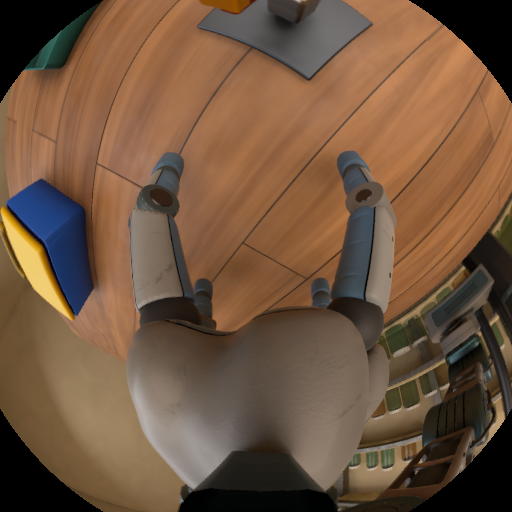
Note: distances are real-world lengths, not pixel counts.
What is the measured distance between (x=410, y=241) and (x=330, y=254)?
0.127m

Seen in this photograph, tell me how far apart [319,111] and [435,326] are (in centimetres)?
62.0

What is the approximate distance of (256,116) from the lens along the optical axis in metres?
0.113

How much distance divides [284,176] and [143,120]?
0.144m

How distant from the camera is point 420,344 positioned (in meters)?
0.833

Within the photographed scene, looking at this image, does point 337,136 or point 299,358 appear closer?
point 299,358

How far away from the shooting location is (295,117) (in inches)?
4.42

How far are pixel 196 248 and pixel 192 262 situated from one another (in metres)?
0.024

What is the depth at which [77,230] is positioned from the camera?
0.512 ft

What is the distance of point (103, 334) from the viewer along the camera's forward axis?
489mm

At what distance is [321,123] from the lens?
0.113 m

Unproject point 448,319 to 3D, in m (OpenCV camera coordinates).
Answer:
(0.562, 0.185, 0.280)

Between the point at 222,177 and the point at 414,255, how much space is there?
0.283 meters

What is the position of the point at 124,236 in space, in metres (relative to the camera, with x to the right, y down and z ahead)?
(-0.172, -0.026, 0.191)

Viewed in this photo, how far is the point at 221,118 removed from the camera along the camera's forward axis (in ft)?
0.375

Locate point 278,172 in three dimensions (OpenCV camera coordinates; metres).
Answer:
(0.020, -0.073, 0.145)

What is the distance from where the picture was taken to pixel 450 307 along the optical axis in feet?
0.945

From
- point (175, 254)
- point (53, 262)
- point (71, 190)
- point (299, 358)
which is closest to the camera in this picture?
point (299, 358)

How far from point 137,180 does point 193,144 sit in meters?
0.073

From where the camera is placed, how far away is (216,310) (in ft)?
0.929

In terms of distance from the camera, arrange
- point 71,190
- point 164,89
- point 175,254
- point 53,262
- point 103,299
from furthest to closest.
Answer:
1. point 103,299
2. point 71,190
3. point 53,262
4. point 164,89
5. point 175,254

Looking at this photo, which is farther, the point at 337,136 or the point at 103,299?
the point at 103,299
